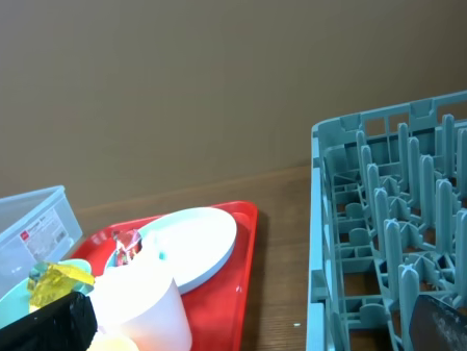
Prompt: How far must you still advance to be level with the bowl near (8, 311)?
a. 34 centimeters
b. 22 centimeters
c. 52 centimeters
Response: b

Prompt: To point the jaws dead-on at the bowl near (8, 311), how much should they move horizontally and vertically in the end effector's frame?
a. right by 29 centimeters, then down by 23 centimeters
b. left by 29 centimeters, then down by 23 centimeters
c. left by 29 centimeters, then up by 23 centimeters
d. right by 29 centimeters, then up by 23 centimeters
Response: b

